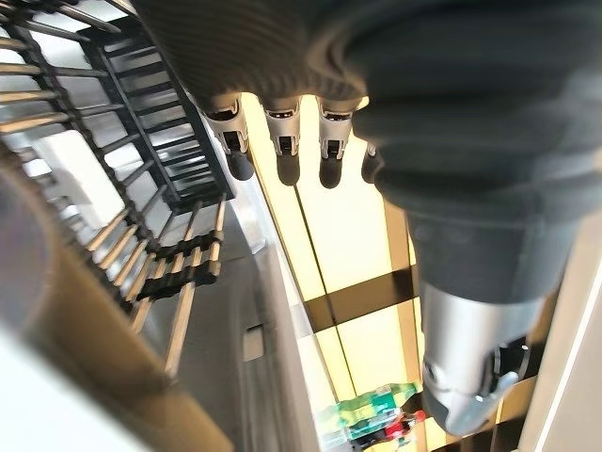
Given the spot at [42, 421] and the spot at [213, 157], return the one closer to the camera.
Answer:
the spot at [42, 421]
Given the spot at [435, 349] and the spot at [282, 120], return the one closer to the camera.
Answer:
the spot at [435, 349]
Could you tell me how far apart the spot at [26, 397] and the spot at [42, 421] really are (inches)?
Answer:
around 0.3 inches
